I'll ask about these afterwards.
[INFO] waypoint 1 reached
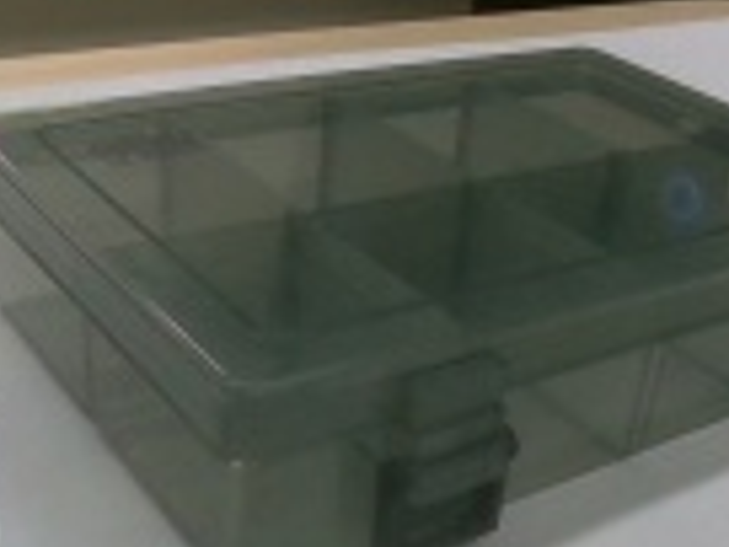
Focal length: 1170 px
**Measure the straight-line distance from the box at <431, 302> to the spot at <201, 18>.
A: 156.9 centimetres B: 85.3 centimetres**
A

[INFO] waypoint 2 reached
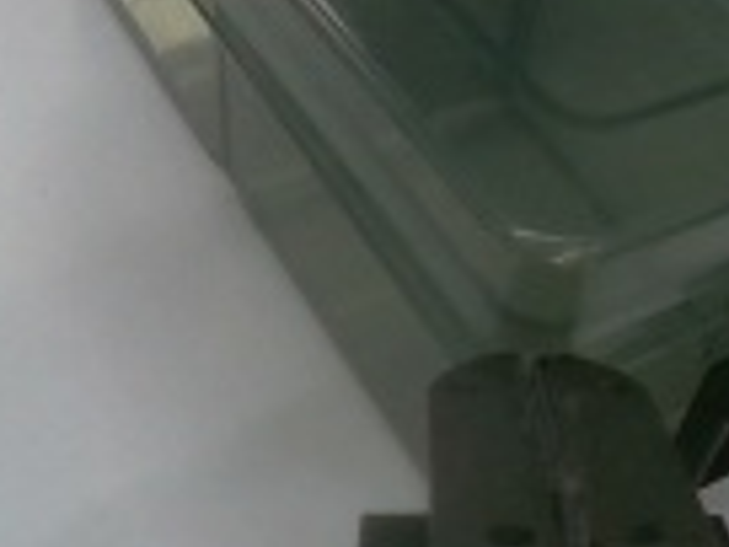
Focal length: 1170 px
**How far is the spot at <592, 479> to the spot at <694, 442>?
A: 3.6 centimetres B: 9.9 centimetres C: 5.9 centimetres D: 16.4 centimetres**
A

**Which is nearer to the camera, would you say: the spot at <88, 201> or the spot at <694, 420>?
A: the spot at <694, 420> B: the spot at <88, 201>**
A

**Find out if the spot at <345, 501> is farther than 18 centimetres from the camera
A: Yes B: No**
B

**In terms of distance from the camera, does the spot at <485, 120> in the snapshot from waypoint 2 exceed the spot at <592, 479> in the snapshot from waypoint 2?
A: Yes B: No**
A

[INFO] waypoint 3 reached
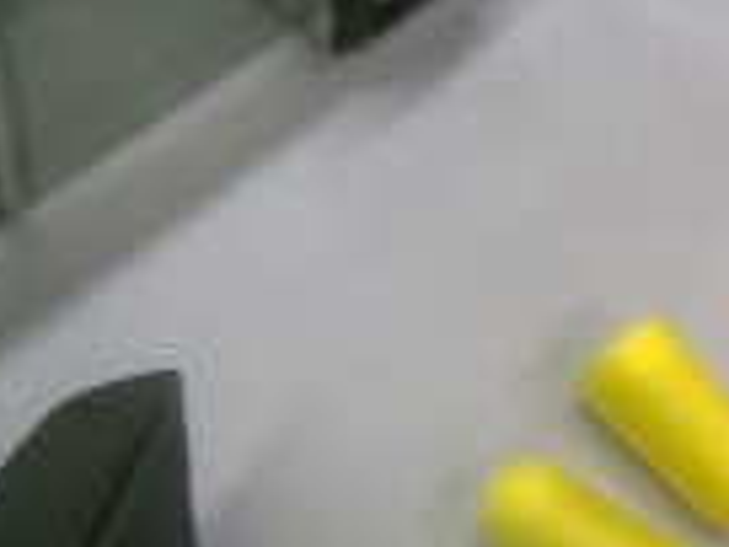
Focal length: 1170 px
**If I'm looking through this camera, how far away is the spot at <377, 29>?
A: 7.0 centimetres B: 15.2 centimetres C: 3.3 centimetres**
B

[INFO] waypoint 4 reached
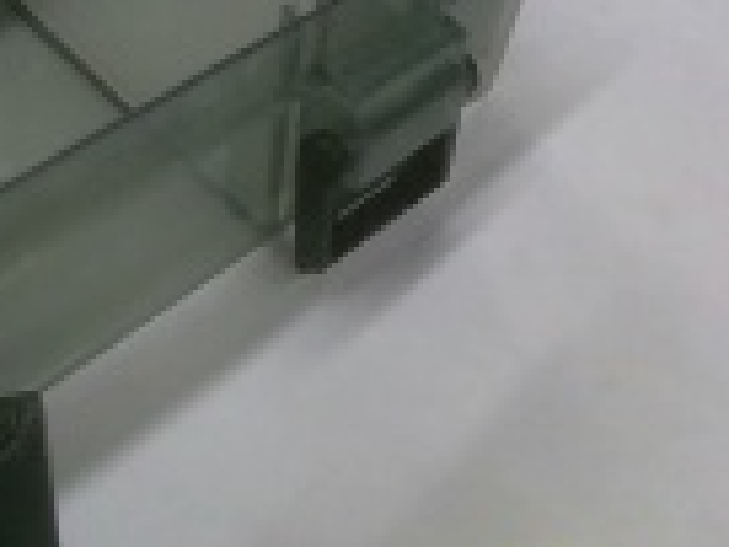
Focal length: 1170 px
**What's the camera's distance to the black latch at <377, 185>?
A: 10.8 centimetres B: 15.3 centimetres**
B

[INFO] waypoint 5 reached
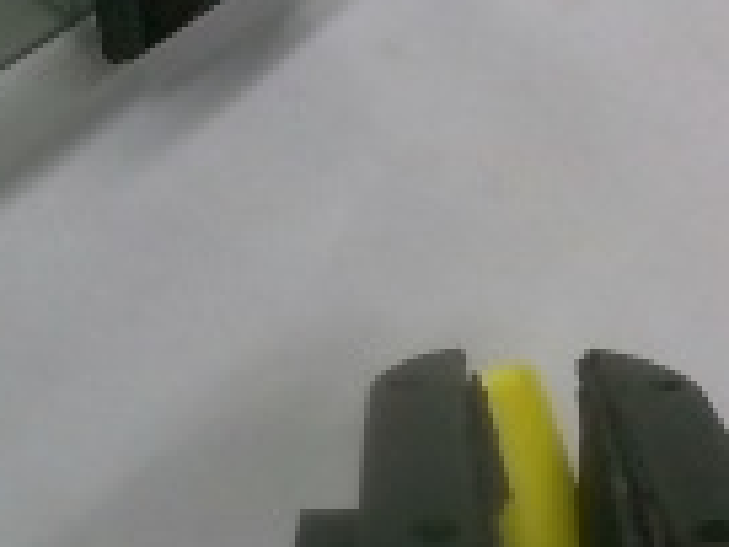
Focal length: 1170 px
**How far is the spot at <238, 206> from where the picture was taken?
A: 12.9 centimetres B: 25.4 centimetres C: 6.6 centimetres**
A

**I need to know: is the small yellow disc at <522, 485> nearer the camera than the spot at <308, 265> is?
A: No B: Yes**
B

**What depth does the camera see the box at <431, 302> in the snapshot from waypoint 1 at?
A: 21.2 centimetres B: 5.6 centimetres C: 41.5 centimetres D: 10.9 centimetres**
A

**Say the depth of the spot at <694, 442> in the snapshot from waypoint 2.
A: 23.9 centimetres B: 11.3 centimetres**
B

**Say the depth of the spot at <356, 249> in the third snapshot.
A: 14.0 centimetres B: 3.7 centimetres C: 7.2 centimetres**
A

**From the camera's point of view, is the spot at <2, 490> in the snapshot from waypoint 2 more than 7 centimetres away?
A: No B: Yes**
B

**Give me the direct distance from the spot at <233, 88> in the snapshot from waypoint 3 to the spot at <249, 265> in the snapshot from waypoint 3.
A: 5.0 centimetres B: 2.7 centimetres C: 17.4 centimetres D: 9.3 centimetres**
B

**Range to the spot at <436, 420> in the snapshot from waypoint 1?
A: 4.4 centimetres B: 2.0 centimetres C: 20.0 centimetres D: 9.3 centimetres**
C

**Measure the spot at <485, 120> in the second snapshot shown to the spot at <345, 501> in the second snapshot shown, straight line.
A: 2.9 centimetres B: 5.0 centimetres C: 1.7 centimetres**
B

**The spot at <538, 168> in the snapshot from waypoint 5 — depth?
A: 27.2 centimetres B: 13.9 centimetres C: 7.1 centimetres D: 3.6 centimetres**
B

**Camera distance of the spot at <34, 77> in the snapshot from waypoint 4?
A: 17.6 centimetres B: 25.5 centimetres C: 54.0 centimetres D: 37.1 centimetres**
A

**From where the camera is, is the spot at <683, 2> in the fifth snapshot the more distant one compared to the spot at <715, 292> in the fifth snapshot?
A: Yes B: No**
A

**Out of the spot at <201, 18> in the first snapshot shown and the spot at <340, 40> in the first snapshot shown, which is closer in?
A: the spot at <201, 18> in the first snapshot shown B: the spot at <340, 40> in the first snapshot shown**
B

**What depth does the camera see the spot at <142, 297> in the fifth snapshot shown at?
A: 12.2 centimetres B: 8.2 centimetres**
A

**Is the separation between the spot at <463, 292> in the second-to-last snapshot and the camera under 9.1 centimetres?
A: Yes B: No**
B

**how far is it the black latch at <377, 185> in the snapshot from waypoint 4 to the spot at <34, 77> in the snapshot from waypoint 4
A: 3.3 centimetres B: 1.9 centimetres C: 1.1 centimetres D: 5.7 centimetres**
D

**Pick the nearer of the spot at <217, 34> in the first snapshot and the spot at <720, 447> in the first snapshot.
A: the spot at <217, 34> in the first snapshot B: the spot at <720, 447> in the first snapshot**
B

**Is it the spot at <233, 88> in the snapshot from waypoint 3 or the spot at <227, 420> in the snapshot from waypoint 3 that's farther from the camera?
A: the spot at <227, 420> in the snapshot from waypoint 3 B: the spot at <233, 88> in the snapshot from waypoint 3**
B

